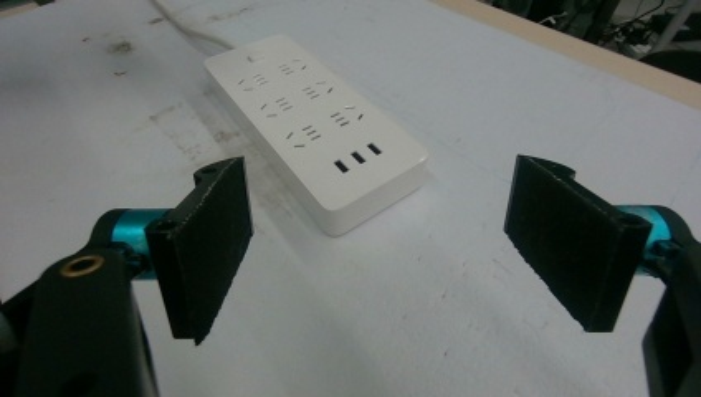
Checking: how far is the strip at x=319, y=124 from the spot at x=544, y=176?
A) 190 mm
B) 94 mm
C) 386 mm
A)

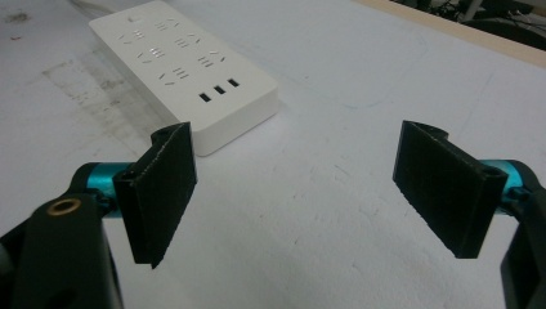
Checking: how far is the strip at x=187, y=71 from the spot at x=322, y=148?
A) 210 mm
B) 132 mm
B)

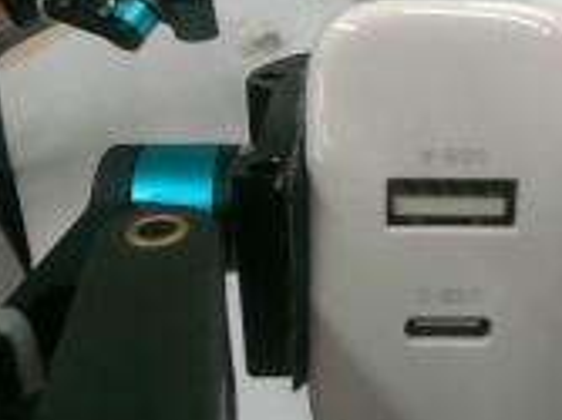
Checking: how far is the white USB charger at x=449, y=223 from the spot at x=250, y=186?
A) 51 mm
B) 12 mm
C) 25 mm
C)

